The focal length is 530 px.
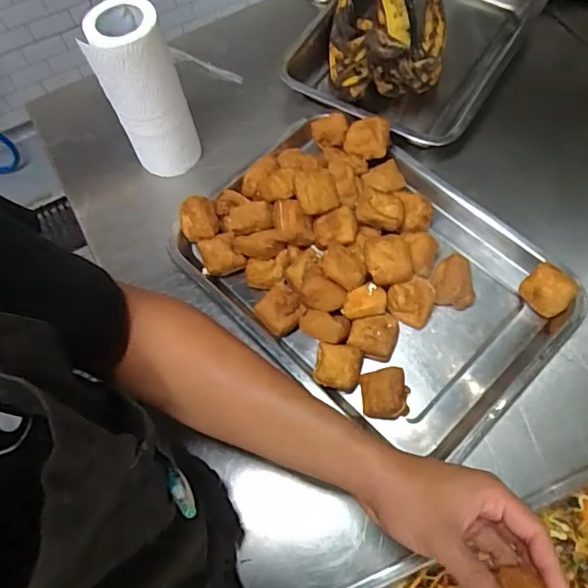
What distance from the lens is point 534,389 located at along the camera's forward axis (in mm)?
567

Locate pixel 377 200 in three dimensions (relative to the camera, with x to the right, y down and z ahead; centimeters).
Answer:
(10.0, -11.2, 63.0)

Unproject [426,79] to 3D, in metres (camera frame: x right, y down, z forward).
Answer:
(0.169, -0.274, 0.675)

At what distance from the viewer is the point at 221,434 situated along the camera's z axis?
1.381ft

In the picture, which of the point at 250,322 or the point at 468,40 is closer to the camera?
the point at 250,322

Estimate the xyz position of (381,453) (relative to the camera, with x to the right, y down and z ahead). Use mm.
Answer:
(62, 113, 376)

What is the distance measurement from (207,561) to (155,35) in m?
0.514

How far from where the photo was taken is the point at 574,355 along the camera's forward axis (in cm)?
58.1

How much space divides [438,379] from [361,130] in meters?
0.318

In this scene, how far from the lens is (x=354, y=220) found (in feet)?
2.006

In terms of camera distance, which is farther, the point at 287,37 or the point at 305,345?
the point at 287,37

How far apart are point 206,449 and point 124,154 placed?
0.445 m

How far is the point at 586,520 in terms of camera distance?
500 millimetres

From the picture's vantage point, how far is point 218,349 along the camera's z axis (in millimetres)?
415

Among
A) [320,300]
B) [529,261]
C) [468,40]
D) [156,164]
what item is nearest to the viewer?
[320,300]

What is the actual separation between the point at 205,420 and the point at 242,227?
257 mm

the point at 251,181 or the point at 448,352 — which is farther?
the point at 251,181

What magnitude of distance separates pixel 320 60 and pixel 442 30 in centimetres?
17.4

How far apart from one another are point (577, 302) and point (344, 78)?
1.315 feet

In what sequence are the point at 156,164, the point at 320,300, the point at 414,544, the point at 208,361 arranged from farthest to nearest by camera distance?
1. the point at 156,164
2. the point at 320,300
3. the point at 208,361
4. the point at 414,544

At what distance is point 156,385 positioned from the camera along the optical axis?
41.6cm

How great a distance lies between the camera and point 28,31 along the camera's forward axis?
1685 millimetres

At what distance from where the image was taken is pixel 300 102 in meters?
0.760
